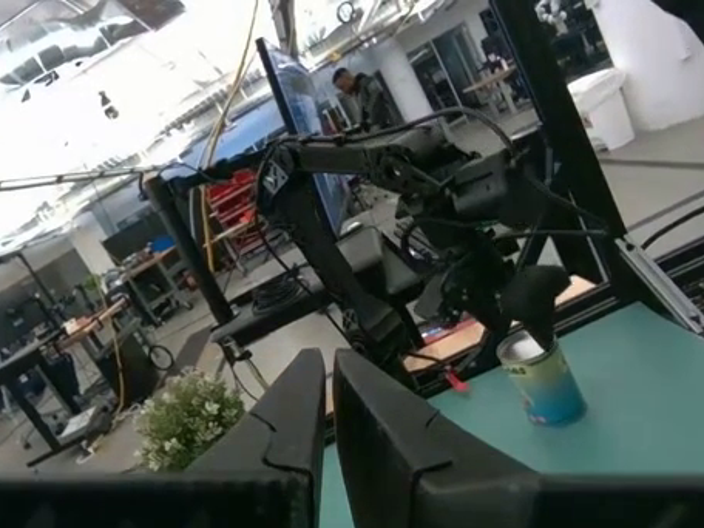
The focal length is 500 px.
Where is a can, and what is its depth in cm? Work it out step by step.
Position in the image: (541, 379)
Endpoints: (519, 330), (561, 423)
Apparent size = sqrt((561 - 519)**2 + (423 - 330)**2) = 102 px
Real size ~ 11.5 cm
Depth = focal length * real size / apparent size = 500 * 11.5 / 102 = 56.4 cm
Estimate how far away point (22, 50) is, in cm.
415.8
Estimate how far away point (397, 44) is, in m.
4.96
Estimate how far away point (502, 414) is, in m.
0.65
